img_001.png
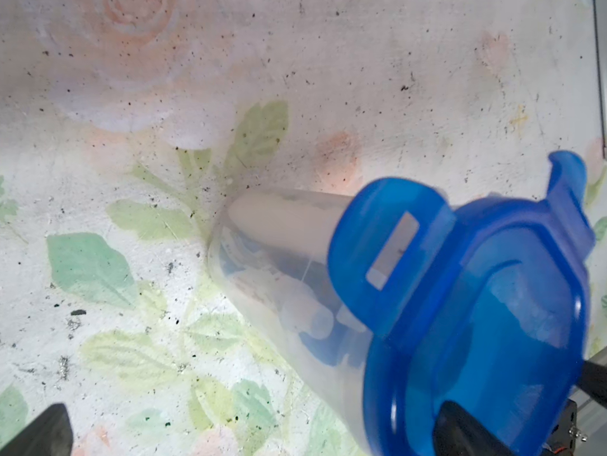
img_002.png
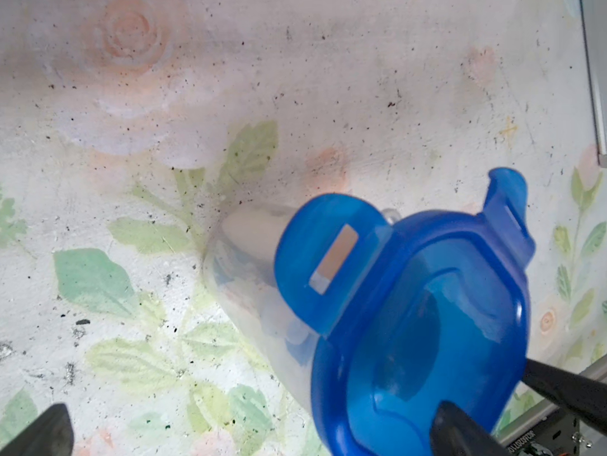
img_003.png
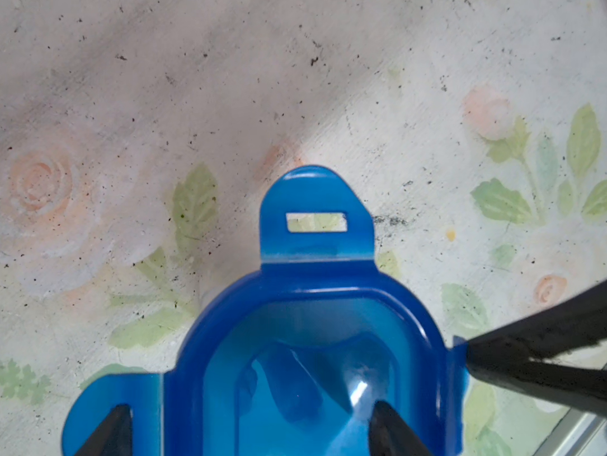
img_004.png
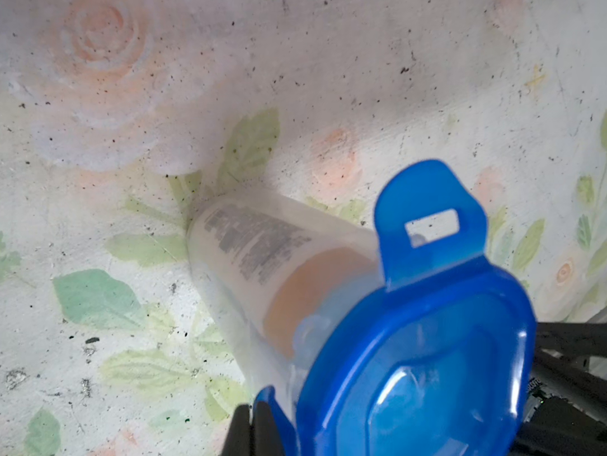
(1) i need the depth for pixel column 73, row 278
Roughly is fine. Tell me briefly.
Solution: Pixel column 73, row 278 sits about 7 inches away.
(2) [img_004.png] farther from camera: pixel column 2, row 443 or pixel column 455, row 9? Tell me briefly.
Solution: Pixel column 455, row 9 is deeper.
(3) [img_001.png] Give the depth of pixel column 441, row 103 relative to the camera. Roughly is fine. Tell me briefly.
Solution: I'd estimate 12 inches.
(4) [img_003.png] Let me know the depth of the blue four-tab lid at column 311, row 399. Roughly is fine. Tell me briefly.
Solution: About 4 inches from the camera.
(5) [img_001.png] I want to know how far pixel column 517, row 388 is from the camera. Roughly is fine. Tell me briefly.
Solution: Roughly 5 inches.
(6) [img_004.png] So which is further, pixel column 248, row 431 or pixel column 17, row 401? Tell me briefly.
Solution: Pixel column 17, row 401, I'd say.
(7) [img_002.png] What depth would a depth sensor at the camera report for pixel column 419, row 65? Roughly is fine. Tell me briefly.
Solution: Approximately 12 inches.
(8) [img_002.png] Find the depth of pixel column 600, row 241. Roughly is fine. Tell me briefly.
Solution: 19 inches, roughly.
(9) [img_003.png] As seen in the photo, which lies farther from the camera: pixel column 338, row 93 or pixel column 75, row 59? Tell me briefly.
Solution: Pixel column 338, row 93, by depth.
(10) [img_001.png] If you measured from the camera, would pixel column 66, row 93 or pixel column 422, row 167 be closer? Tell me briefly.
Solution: Pixel column 66, row 93, I think.
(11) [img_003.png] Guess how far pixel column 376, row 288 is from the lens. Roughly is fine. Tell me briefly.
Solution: It's roughly 4 inches from the lens.
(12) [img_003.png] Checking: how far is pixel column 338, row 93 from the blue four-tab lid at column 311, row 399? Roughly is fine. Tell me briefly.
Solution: approx 8 inches
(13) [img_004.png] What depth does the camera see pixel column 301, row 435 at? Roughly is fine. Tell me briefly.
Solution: Around 4 inches.
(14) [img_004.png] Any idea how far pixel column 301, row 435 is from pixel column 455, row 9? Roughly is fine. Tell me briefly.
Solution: About 11 inches apart.
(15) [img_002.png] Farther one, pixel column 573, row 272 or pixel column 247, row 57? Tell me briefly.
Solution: pixel column 573, row 272
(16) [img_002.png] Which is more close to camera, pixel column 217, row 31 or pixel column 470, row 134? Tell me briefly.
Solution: Going with pixel column 217, row 31.
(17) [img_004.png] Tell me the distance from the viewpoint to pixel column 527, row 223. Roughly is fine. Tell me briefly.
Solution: Somewhere near 15 inches.
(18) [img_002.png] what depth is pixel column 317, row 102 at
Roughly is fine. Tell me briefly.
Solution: That's 10 inches.
